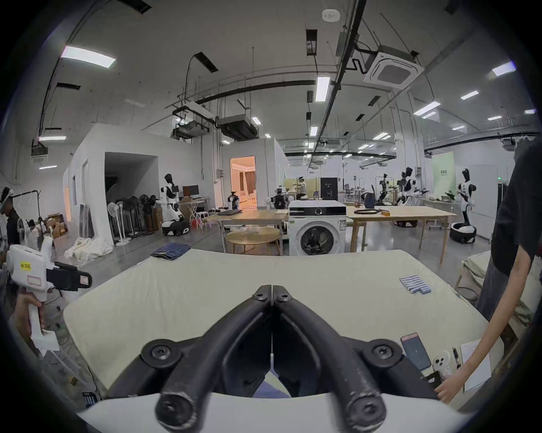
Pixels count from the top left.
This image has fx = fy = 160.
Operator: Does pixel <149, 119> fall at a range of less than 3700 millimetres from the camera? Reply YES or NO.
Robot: NO
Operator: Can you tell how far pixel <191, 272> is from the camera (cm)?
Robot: Roughly 88.2 centimetres.
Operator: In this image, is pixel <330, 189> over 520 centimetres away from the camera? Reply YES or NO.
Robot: YES
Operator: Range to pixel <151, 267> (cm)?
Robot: The camera is 85.6 centimetres from pixel <151, 267>.
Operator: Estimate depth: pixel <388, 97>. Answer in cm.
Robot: It's about 444.2 centimetres away.
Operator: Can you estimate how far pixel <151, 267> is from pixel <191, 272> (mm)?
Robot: Best guess: 315 millimetres.
